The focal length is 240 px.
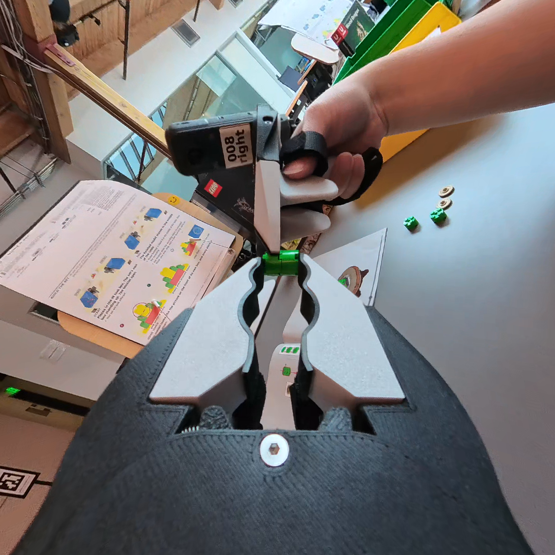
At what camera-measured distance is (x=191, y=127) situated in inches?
8.68

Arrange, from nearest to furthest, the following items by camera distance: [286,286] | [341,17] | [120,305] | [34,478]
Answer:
1. [120,305]
2. [286,286]
3. [341,17]
4. [34,478]

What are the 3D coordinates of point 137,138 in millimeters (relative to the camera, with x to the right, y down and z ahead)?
(-2336, -2312, 4133)

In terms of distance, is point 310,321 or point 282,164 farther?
point 282,164

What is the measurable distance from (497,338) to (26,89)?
4574 mm

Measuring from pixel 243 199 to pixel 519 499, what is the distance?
0.491 m

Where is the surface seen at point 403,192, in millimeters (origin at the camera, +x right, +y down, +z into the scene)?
(207, -140, 397)

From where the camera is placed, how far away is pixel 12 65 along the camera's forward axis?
2658 mm

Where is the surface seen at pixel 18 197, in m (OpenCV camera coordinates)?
(-3.533, -1.090, 3.408)

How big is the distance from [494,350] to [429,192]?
24.4 centimetres

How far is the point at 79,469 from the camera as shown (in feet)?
0.168

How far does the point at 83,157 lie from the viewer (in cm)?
374.8

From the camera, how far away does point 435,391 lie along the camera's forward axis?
0.209 feet

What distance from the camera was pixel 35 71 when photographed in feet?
8.622

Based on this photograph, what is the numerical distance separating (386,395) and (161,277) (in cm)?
50.4

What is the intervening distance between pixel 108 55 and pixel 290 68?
2.862m

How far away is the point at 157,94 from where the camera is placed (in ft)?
14.276

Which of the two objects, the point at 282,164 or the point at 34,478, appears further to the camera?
the point at 34,478

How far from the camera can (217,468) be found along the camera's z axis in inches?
1.87

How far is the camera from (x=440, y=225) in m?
0.302

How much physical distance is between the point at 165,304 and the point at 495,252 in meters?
0.501

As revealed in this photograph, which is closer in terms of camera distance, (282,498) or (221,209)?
(282,498)

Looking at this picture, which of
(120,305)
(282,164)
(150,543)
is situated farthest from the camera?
(120,305)
